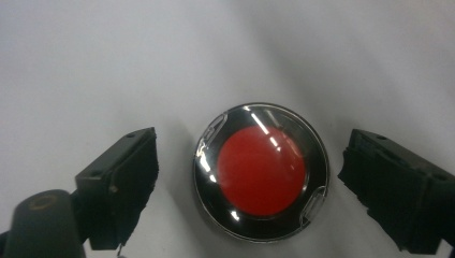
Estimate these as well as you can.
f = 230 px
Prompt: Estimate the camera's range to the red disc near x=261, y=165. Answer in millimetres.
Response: Close to 105 mm.

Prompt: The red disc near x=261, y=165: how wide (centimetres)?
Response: Approximately 3.9 cm.

